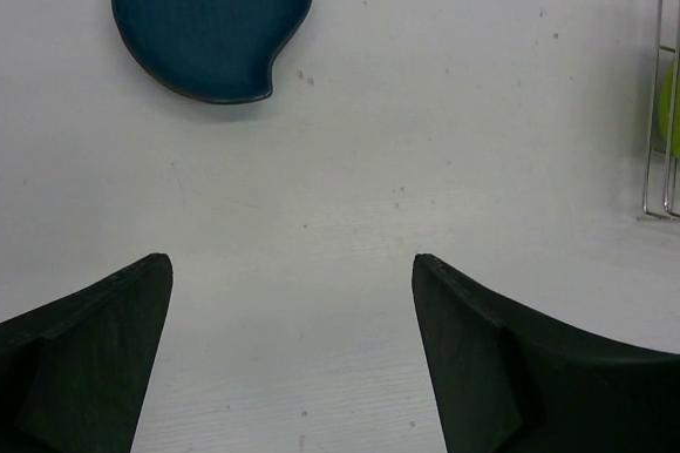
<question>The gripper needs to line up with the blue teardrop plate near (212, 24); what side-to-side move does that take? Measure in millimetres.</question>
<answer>left by 72</answer>
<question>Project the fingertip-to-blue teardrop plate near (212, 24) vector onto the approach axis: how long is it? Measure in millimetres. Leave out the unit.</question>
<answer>274</answer>
